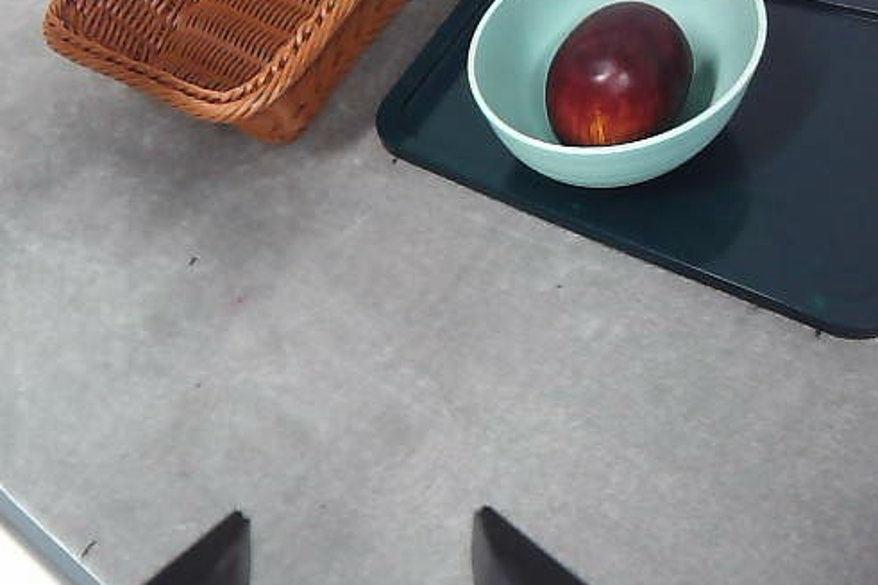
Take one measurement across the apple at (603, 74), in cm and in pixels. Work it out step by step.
True size: about 5.8 cm
Endpoints: (549, 74), (691, 74)
Apparent size = 691 - 549 = 142 px
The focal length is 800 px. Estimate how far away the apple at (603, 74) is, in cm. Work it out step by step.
Distance = focal length * true size / apparent size = 800 * 5.8 / 142 = 32.7 cm
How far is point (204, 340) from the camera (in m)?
0.412
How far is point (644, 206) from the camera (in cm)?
36.3
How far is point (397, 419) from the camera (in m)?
0.357
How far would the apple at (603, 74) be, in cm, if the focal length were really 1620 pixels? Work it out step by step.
Distance = focal length * true size / apparent size = 1620 * 5.8 / 142 = 66.2 cm
